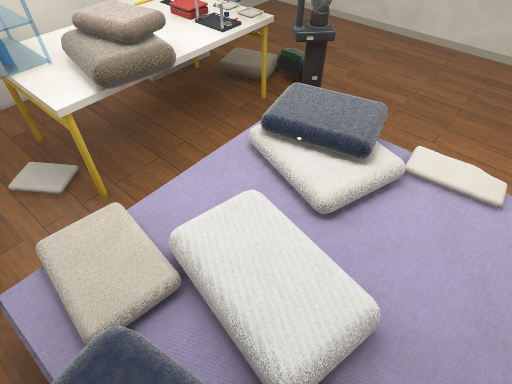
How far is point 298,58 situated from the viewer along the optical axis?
3.457 meters

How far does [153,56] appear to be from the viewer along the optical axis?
81.68 inches

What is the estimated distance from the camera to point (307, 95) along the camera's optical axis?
7.343 ft

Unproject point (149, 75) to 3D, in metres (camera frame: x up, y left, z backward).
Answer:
(0.734, 0.671, -2.150)

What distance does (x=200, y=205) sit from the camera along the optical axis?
1922 millimetres

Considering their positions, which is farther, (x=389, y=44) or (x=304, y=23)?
(x=389, y=44)

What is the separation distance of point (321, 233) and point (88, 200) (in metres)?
1.728

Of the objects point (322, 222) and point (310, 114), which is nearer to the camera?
point (322, 222)

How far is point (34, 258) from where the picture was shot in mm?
2152

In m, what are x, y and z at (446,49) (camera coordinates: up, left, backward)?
(1.786, -2.387, -4.276)

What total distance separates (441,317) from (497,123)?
252.0cm

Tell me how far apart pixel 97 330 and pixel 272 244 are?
0.784 meters

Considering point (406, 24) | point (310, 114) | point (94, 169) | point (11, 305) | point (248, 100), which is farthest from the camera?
point (406, 24)

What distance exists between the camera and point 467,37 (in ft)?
14.168

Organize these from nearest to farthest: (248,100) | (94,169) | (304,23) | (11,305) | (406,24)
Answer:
(11,305) → (94,169) → (304,23) → (248,100) → (406,24)

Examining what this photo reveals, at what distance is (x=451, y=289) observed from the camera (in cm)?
156.7

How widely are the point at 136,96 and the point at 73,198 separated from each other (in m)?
1.428

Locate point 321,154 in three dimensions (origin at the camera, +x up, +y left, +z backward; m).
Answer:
(0.221, -0.387, -2.015)

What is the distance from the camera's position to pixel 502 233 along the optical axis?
5.869 ft

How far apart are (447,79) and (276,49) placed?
199.6 cm

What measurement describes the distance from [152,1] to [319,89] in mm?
1974

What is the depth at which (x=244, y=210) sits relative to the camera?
1660 millimetres

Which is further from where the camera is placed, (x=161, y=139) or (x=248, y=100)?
(x=248, y=100)
